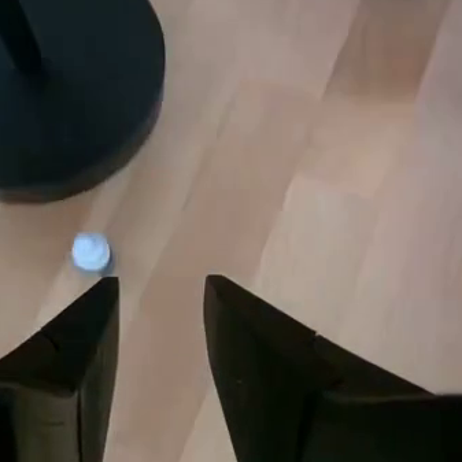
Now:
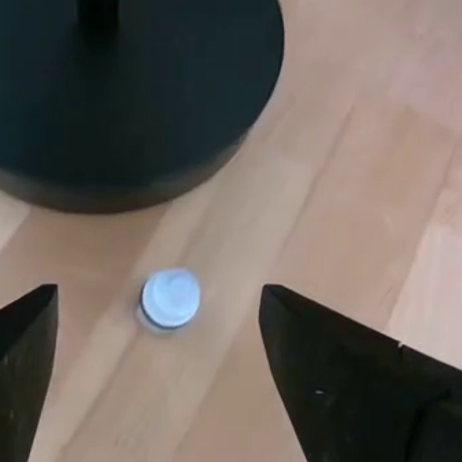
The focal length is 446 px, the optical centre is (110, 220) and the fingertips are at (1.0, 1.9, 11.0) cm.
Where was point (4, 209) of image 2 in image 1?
out of view
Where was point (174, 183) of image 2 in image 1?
[97, 171]
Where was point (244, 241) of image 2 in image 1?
[155, 208]
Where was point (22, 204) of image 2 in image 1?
out of view
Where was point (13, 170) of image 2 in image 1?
out of view
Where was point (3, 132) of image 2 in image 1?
out of view
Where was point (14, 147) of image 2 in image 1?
out of view
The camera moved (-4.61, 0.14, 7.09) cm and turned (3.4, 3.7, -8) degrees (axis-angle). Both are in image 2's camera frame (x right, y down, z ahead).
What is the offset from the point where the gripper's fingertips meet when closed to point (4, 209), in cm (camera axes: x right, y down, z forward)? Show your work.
Match in image 1: out of view, so can't triangulate
Estimated depth ≈ 18.1 cm
Right of the camera = (x - centre x) * depth / focal length = (4 - 110) * 18.1 / 446 = -4.3 cm
Down from the camera = (y - centre y) * depth / focal length = (209 - 220) * 18.1 / 446 = -0.4 cm
Offset = (right, down, depth) - fingertips = (-4.3, -0.4, 18.1) - (1.0, 1.9, 11.0) = (-5.3, -2.3, 7.1) cm
Between the fingers? no
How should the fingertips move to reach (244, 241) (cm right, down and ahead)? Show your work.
Match in image 1: (155, 208)
Lens distortion: small
Without the rotation = (155, 208) rotated by (-3.4, -3.7, 8) degrees = (126, 239)
Shift in x = 126 - 244 = -118 px
Pixels from centre = 126 - 110 = 16 px
Depth = (focal length * move right - pixels from centre * move ahead) / shift = (446 * (-4.61) - 16 * 7.09) / (-118) = (-2056.06 - 113.44) / (-118) = -2169.5 / (-118) = 18.4 cm
Right of the camera = (x - centre x) * depth / focal length = (244 - 110) * 18.4 / 446 = 5.5 cm
Down from the camera = (y - centre y) * depth / focal length = (241 - 220) * 18.4 / 446 = 0.9 cm
Offset = (right, down, depth) - fingertips = (5.5, 0.9, 18.4) - (1.0, 1.9, 11.0) = (4.5, -1.0, 7.4) cm
Between the fingers? no
